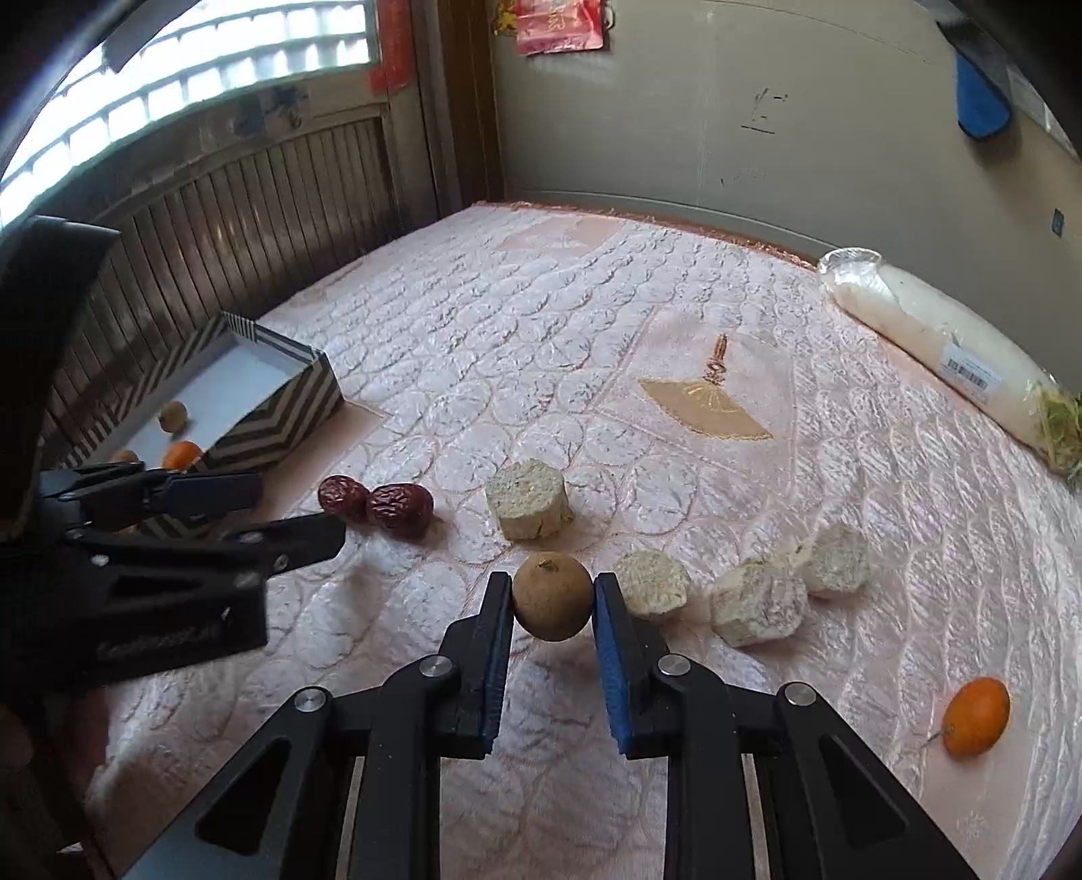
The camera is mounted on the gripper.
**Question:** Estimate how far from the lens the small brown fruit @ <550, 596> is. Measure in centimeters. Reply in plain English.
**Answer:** The range from the camera to the small brown fruit @ <550, 596> is 10.6 centimeters.

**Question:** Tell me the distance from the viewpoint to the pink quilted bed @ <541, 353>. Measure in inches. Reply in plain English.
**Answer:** The z-distance from the camera to the pink quilted bed @ <541, 353> is 9.5 inches.

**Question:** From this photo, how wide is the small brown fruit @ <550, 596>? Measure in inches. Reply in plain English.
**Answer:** The estimated width of the small brown fruit @ <550, 596> is 0.9 inches.

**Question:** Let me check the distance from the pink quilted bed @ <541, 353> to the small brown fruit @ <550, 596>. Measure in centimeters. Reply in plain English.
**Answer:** The distance separating the pink quilted bed @ <541, 353> and the small brown fruit @ <550, 596> is roughly 17.2 centimeters.

